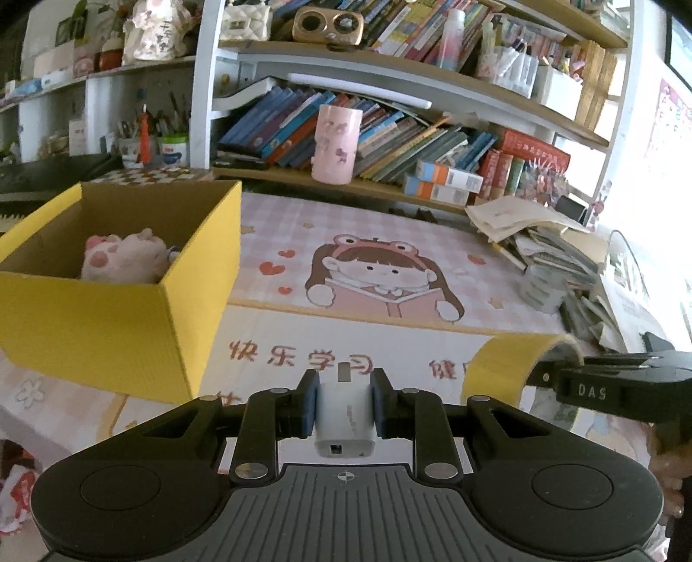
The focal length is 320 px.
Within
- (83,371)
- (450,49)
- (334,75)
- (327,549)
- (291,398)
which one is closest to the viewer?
(327,549)

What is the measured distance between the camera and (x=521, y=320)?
41.2 centimetres

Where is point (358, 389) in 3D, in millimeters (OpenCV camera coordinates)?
(4, 34, 117)

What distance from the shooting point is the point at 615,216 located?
89.2 centimetres

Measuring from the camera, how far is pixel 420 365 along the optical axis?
31.1cm

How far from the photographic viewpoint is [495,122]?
0.726 m

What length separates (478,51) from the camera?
20.32 inches

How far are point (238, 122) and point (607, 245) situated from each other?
0.829 m

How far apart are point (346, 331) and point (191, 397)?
0.171 metres

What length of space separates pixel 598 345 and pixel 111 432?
61.2cm

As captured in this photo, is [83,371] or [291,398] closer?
[291,398]

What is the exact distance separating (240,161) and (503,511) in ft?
2.429

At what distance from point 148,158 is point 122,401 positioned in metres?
0.621

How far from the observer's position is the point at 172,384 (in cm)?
20.8

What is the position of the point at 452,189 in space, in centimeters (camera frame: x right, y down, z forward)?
(22.6, -23.6, 65.2)

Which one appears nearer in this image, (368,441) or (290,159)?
(368,441)

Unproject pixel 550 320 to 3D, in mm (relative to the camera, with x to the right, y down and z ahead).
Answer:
(313, 34, 429)

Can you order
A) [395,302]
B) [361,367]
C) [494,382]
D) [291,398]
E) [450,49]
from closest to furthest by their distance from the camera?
[291,398], [494,382], [361,367], [395,302], [450,49]

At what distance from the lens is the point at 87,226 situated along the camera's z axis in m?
0.321

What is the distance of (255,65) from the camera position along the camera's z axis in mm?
694

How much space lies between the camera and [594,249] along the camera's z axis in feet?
1.601

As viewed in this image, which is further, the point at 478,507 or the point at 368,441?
the point at 368,441

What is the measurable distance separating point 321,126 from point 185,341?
524 millimetres
